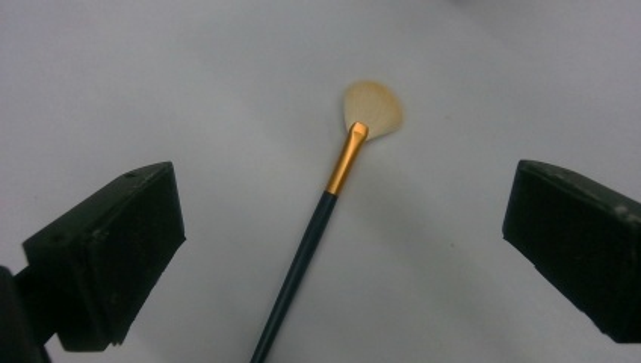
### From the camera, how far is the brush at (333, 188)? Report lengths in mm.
153 mm.

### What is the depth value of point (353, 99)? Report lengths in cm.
15.6 cm.

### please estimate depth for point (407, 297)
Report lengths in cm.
15.1 cm.

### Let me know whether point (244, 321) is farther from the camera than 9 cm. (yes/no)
Yes.

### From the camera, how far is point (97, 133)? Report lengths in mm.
169 mm.

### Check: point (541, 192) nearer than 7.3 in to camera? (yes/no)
Yes.

